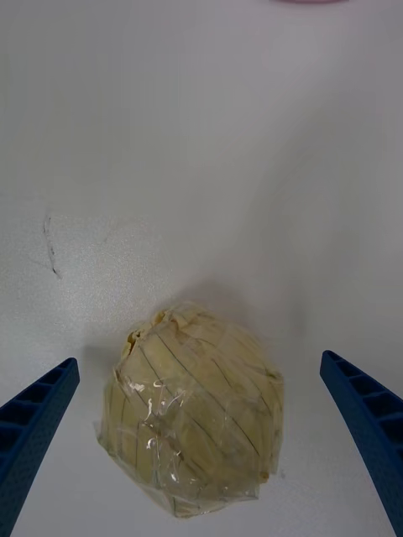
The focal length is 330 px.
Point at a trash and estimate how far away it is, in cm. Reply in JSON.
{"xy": [193, 411], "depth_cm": 9.3}
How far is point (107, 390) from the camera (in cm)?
11.2
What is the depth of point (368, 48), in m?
0.140
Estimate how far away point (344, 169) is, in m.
0.144
